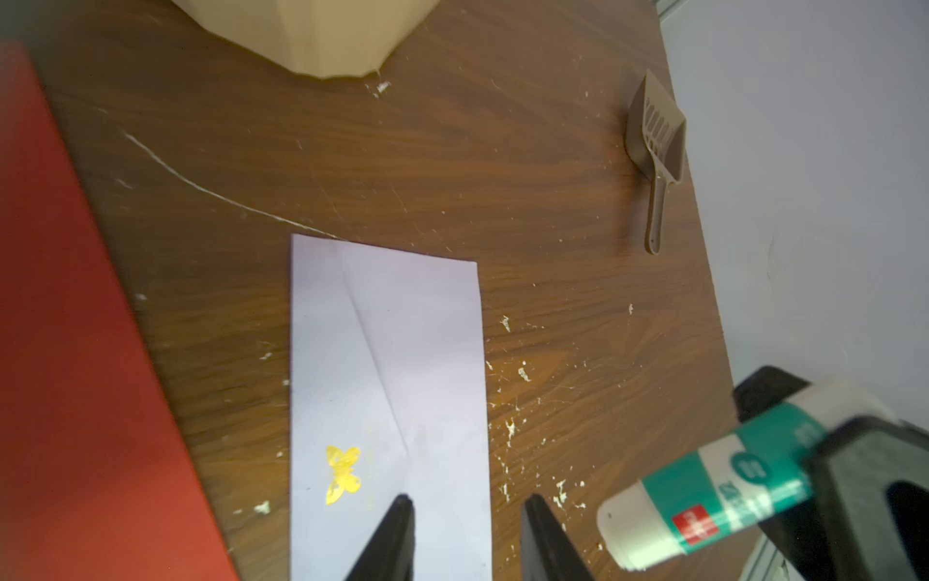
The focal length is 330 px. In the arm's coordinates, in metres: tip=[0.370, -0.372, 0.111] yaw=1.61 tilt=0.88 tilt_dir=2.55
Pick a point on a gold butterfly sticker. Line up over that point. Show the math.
Gold butterfly sticker: pixel (342, 474)
Spot straight below the gripper: (367, 453)
Gap right in the picture ≈ -0.012 m
Gap up in the picture ≈ -0.009 m
Picture right, in the arm's axes = (cos(yaw), sin(yaw)) = (cos(1.61), sin(1.61)) = (-0.039, 0.999)
Picture up, in the arm's axes = (-sin(yaw), cos(yaw)) = (-0.999, -0.039)
Move = gap right · picture right + gap up · picture up = -0.012 · (-0.039, 0.999) + (-0.009) · (-0.999, -0.039) = (0.009, -0.012) m
Target = tip + move = (0.370, -0.372) + (0.009, -0.012) = (0.379, -0.384) m
Distance to move = √(0.009² + (-0.012)²) = 0.015 m
Lined up to begin with (within 0.02 m)? 0.015 < 0.02, so yes
